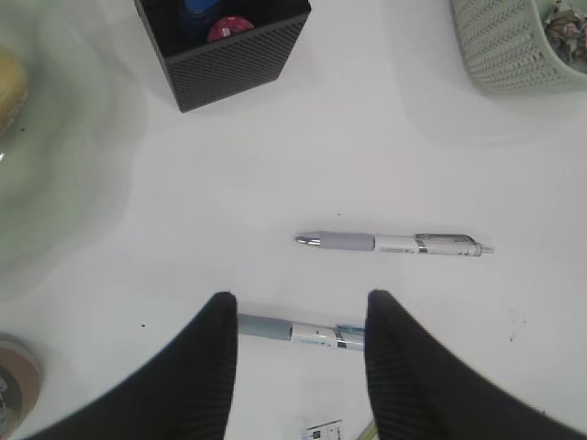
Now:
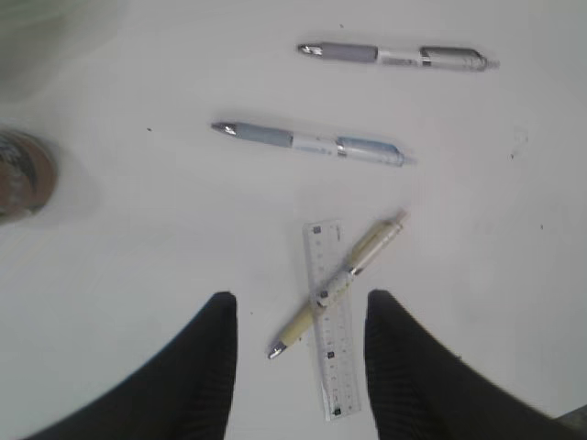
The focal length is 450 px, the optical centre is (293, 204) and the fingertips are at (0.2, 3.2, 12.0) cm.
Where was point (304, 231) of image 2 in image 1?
[304, 436]
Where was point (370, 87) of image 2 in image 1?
[367, 273]
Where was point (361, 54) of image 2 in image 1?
[359, 244]
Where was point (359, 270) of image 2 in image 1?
out of view
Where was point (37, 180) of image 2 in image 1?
[22, 397]
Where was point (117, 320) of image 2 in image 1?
out of view
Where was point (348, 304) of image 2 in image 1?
out of view
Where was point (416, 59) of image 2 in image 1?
[413, 248]
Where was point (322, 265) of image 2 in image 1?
out of view
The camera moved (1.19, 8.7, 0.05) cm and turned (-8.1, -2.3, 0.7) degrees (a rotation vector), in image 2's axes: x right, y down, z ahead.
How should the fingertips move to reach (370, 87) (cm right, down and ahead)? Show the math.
Same point in image 1: (367, 273)
Lens distortion: small
Corrected for the turn = (367, 273) rotated by (8.1, 2.3, -0.7) degrees = (385, 208)
Shift in y = 208 − 87 = 121 px
Pixels from centre = 208 − 204 = 4 px
Depth = (focal length × move down − pixels from centre × move ahead) ÷ shift = (450 × 8.7 − 4 × 0.05) ÷ 121 = (3915 − 0.2) ÷ 121 = 3914.8 ÷ 121 = 32.4 cm
Right of the camera = (x − centre x) × depth ÷ focal length = (370 − 293) × 32.4 ÷ 450 = 5.5 cm
Down from the camera = (y − centre y) × depth ÷ focal length = (87 − 204) × 32.4 ÷ 450 = -8.4 cm
Offset = (right, down, depth) − fingertips = (5.5, -8.4, 32.4) − (0.2, 3.2, 12.0) = (5.3, -11.6, 20.4) cm
Would closing now pinch that exact spot? no
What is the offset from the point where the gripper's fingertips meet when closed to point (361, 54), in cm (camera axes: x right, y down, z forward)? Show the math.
Same point in image 1: (359, 244)
Lens distortion: small
Corrected for the turn = (359, 244) rotated by (8.1, 2.3, -0.7) degrees = (378, 179)
Shift in y = 179 − 54 = 125 px
Pixels from centre = 179 − 204 = -25 px
Depth = (focal length × move down − pixels from centre × move ahead) ÷ shift = (450 × 8.7 − (-25) × 0.05) ÷ 125 = (3915 − (-1.25)) ÷ 125 = 3916.25 ÷ 125 = 31.3 cm
Right of the camera = (x − centre x) × depth ÷ focal length = (361 − 293) × 31.3 ÷ 450 = 4.7 cm
Down from the camera = (y − centre y) × depth ÷ focal length = (54 − 204) × 31.3 ÷ 450 = -10.4 cm
Offset = (right, down, depth) − fingertips = (4.7, -10.4, 31.3) − (0.2, 3.2, 12.0) = (4.5, -13.6, 19.3) cm
Would closing now pinch that exact spot? no
